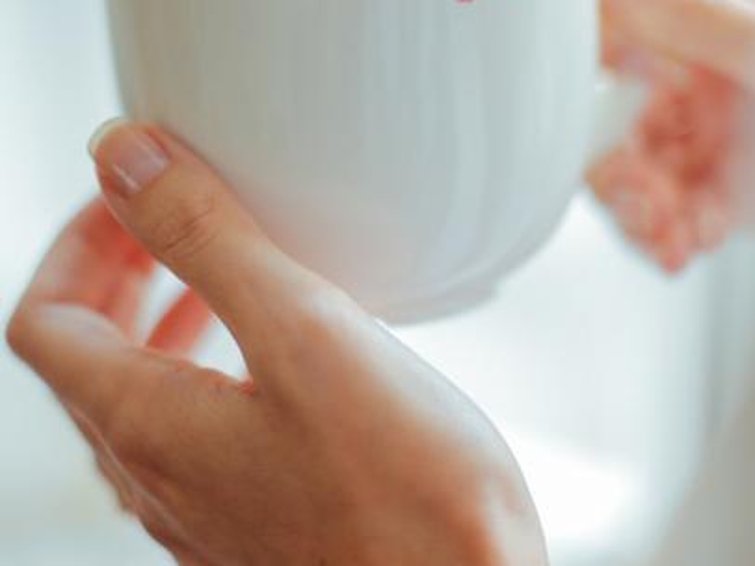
depth of the white ceramic teacup: 51.3 cm
